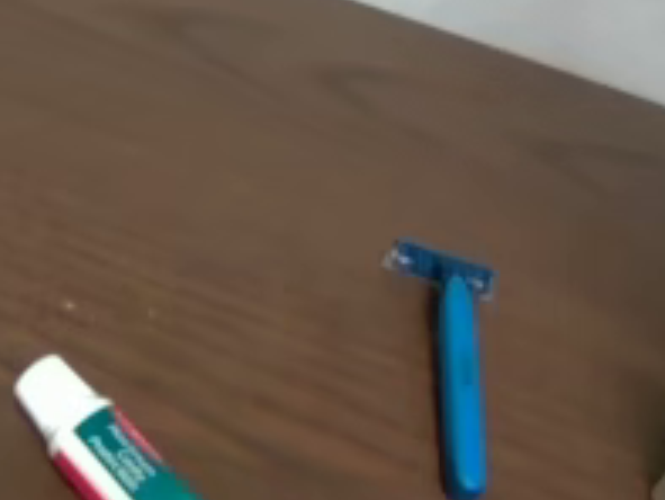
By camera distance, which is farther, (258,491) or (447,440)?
(447,440)

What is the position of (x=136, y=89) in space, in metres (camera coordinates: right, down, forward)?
(-0.084, -0.068, 0.459)

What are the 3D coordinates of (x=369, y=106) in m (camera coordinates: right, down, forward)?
(0.016, -0.068, 0.523)

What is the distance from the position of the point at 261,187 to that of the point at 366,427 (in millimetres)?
119

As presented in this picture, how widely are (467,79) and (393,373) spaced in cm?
24.6

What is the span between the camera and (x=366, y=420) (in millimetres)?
361

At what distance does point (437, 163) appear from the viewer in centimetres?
50.4

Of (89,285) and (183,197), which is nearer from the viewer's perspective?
(89,285)

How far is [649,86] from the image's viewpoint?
0.645 m

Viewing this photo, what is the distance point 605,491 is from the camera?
0.378 meters

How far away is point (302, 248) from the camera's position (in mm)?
417

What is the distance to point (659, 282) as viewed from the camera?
49.6 centimetres

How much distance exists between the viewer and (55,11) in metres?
0.484

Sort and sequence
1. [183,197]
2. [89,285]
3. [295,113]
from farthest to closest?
[295,113]
[183,197]
[89,285]

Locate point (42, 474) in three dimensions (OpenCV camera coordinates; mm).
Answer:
(-78, 60, 295)

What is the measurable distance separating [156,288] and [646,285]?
22.5cm

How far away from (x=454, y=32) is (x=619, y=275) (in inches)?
7.81

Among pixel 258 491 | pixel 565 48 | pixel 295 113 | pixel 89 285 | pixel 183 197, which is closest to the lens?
pixel 258 491

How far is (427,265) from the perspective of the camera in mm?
421

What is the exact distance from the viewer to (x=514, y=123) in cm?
56.6

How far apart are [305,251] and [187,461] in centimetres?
11.9

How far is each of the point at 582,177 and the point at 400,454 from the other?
0.777 ft

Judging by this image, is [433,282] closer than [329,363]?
No
